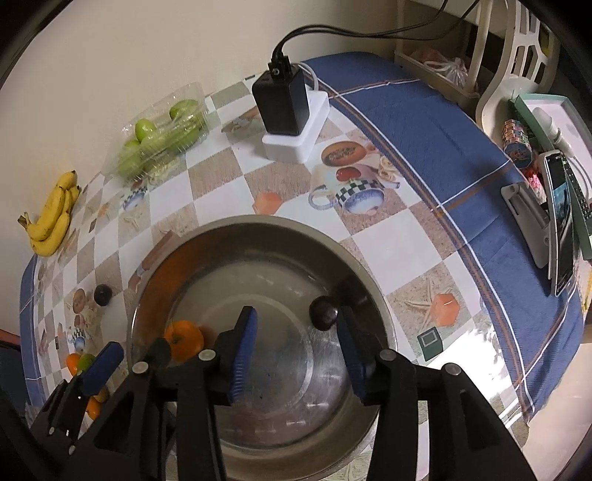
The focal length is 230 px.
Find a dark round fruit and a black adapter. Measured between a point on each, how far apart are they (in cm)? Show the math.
Dark round fruit: pixel (323, 313), depth: about 16.3 cm
Black adapter: pixel (282, 103), depth: about 17.4 cm
Gap in the image plane: about 18.4 cm
Depth gap = 17.4 - 16.3 = 1.1 cm
Straight-line distance = sqrt(gap in the image plane^2 + depth gap^2) = sqrt(18.4^2 + 1.1^2) = 18.4 cm
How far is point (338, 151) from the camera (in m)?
0.236
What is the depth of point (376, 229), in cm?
19.8
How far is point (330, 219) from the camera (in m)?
0.208
